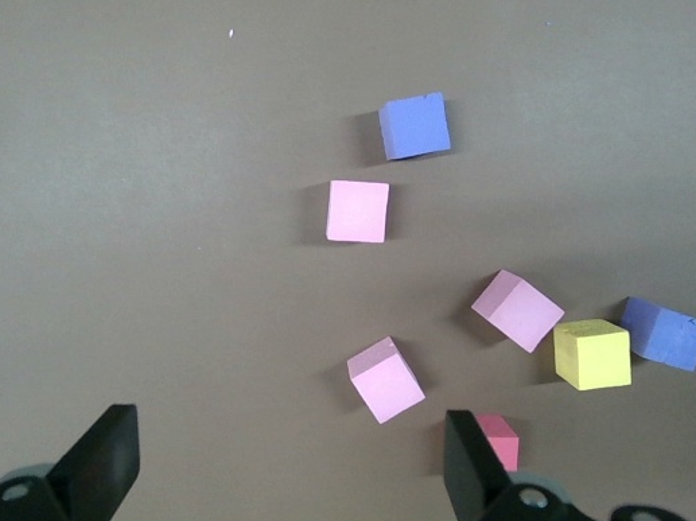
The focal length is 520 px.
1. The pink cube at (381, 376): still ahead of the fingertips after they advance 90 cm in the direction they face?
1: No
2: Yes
1: No
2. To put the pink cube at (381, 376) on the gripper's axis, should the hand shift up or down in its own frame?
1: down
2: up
1: down
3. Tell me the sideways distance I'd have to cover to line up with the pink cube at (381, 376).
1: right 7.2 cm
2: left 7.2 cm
1: right 7.2 cm
